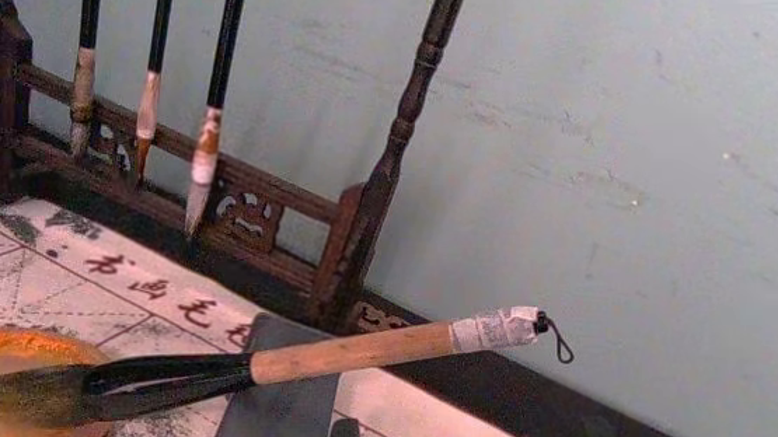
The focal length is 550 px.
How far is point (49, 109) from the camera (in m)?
0.484
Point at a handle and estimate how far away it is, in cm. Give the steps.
Pixel: (509, 327)
Edges: (251, 372), (536, 322)
Size in pixels = √((536 − 251)² + (372 − 322)²) = 289 px
Physical size ≈ 11.4 cm
Distance = focal length × physical size ÷ size in pixels = 550 × 11.4 ÷ 289 = 21.7 cm
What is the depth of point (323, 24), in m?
0.401
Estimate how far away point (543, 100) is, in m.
0.377
